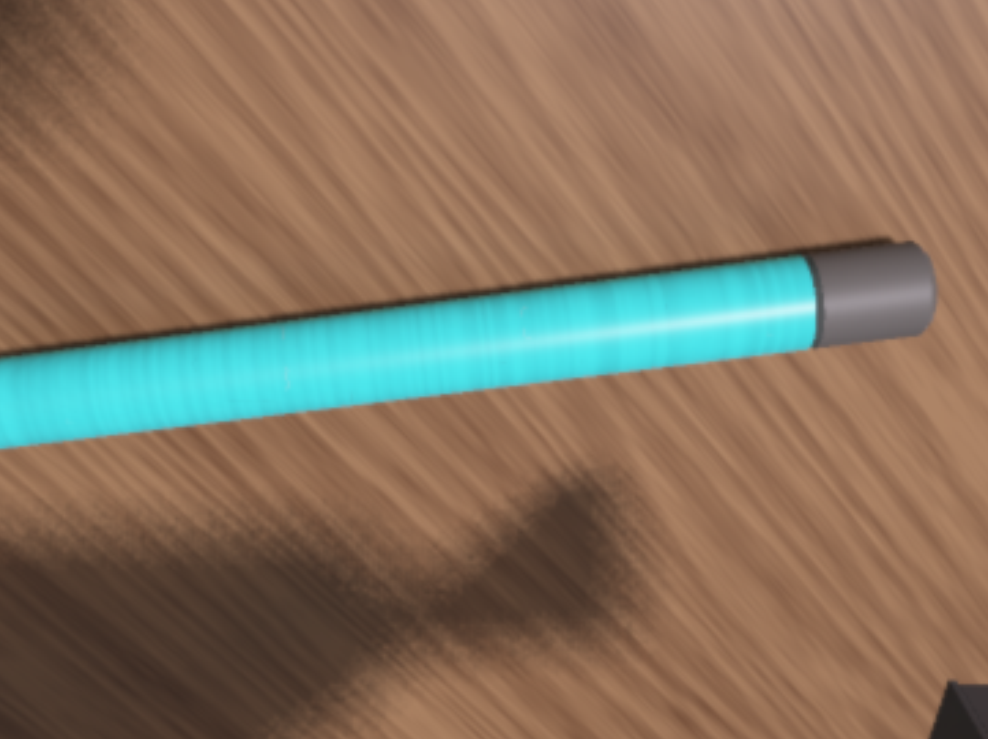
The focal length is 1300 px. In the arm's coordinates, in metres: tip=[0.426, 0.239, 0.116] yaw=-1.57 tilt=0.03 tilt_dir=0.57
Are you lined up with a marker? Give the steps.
Marker: pixel (409, 351)
Going straight down, the gripper lands at: (346, 406)
Error right in the picture: about 0.008 m
Error up in the picture: about 0.009 m
Picture right, in the arm's axes = (cos(yaw), sin(yaw)) = (cos(-1.57), sin(-1.57)) = (0.001, -1.000)
Picture up, in the arm's axes = (-sin(yaw), cos(yaw)) = (1.000, 0.001)
Move = error right * picture right + error up * picture up = 0.008 * (0.001, -1.000) + 0.009 * (1.000, 0.001) = (0.009, -0.008) m
New position = tip + move = (0.426, 0.239) + (0.009, -0.008) = (0.435, 0.231) m
Length of the move = sqrt(0.009^2 + (-0.008)^2) = 0.012 m
Lined up (within 0.02 m)? 0.012 < 0.02, so yes
